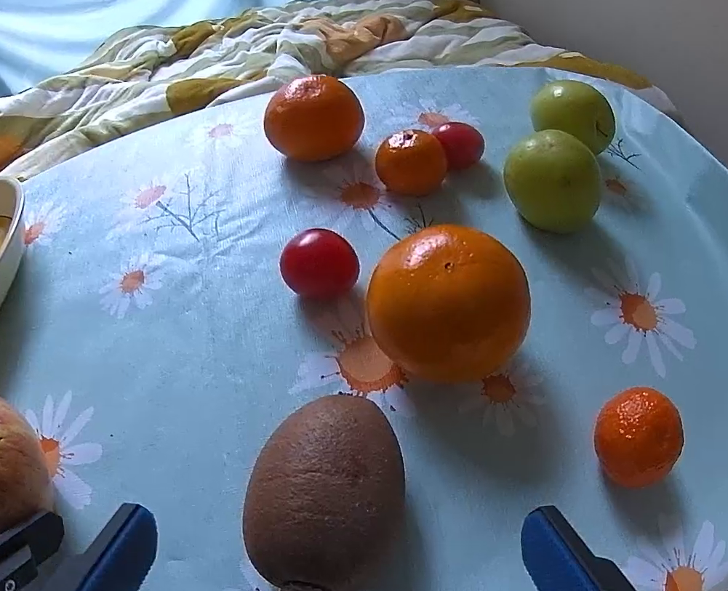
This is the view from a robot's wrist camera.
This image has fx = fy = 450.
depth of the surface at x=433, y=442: 15.5cm
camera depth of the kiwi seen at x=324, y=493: 11.1cm
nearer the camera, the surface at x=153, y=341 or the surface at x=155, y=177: the surface at x=153, y=341
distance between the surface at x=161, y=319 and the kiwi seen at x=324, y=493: 12.7cm
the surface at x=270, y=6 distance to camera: 101.9cm
